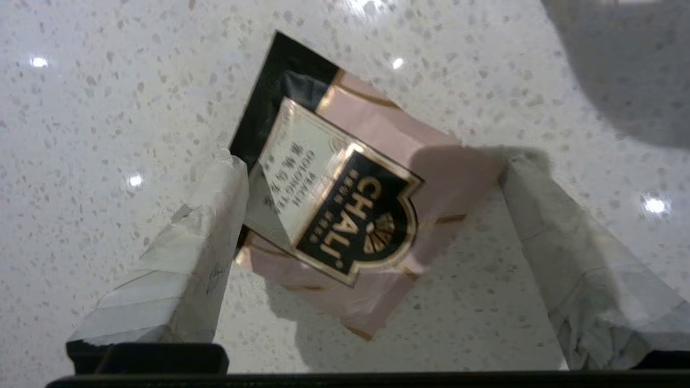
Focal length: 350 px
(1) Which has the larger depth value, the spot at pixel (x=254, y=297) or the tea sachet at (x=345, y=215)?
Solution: The more distant is the spot at pixel (x=254, y=297).
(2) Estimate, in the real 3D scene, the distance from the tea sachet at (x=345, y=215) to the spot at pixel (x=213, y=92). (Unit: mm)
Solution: It comes to 69 mm.
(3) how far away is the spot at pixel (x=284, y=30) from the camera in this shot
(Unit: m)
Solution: It's about 0.123 m away.
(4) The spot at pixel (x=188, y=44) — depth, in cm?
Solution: The depth is 13.1 cm.
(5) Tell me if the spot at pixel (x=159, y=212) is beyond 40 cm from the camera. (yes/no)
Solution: no
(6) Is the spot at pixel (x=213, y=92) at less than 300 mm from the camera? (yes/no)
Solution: yes
